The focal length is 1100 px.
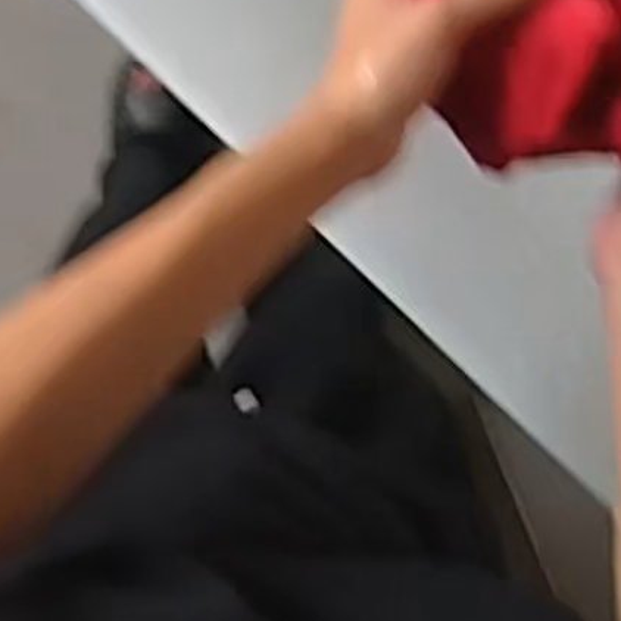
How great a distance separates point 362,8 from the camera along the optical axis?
0.486 metres

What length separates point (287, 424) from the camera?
63.8cm

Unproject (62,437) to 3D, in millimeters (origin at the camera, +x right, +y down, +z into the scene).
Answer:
(-94, 47, 430)

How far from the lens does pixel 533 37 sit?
0.466 metres

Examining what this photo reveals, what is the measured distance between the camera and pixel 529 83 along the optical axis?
0.477 m

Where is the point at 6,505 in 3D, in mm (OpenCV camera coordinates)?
(-110, 69, 412)

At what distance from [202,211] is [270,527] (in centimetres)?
17.9

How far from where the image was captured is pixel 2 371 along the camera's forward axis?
1.345 feet

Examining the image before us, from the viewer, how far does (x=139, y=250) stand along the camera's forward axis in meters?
0.439

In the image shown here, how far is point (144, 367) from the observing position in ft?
1.494

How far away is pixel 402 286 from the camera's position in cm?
66.5

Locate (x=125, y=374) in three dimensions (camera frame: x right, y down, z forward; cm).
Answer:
(-7.3, 2.5, 44.6)

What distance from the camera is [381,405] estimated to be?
28.16 inches
